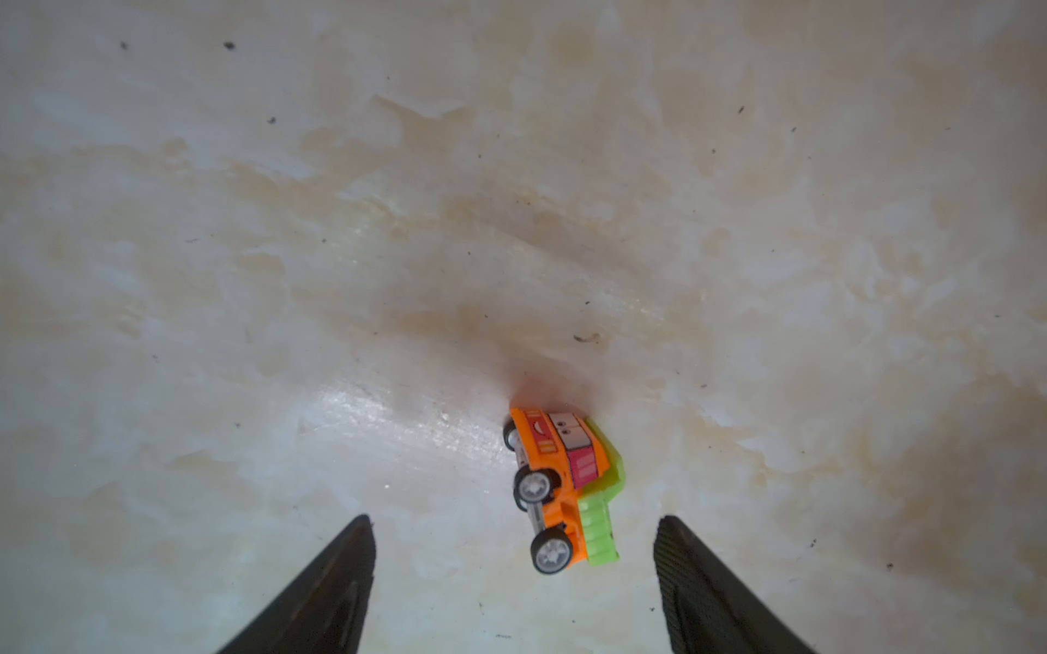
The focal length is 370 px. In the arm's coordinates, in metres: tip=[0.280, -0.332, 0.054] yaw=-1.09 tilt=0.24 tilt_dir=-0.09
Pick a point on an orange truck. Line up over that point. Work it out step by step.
Orange truck: pixel (569, 480)
Going straight down, the gripper lands at: (511, 494)
Gap right in the picture ≈ 0.018 m
Gap up in the picture ≈ 0.003 m
Picture right, in the arm's axes = (cos(yaw), sin(yaw)) = (cos(-1.09), sin(-1.09)) = (0.462, -0.887)
Picture up, in the arm's axes = (-sin(yaw), cos(yaw)) = (0.887, 0.462)
Move = gap right × picture right + gap up × picture up = 0.018 × (0.462, -0.887) + 0.003 × (0.887, 0.462) = (0.011, -0.015) m
Target = tip + move = (0.280, -0.332) + (0.011, -0.015) = (0.291, -0.347) m
Distance to move = √(0.011² + (-0.015)²) = 0.019 m
Lined up to begin with (within 0.02 m)? 0.019 < 0.02, so yes
